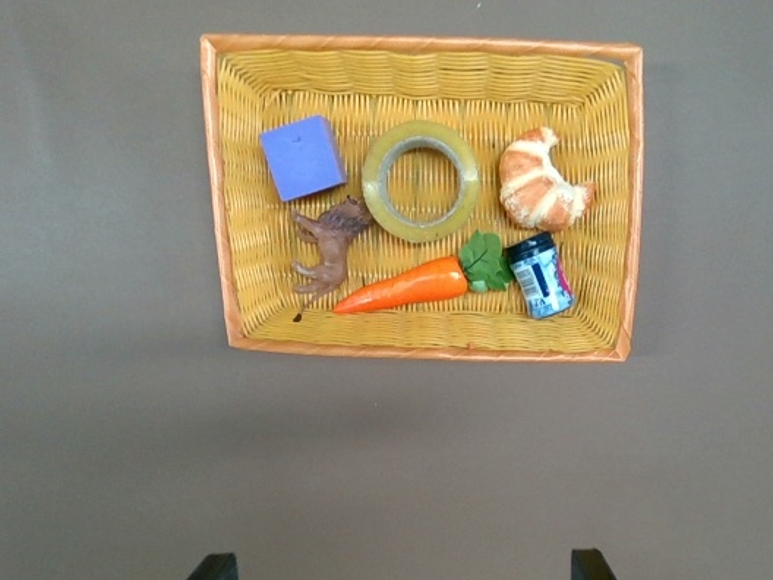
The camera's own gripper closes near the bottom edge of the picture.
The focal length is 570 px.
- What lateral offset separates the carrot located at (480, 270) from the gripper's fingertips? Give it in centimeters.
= right by 5.1
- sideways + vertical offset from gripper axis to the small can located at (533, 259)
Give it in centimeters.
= right by 10.1, then up by 10.5
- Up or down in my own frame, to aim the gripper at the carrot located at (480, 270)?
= up
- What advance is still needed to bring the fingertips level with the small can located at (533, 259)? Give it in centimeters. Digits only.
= 40.0
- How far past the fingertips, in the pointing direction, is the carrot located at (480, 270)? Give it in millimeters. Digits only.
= 407
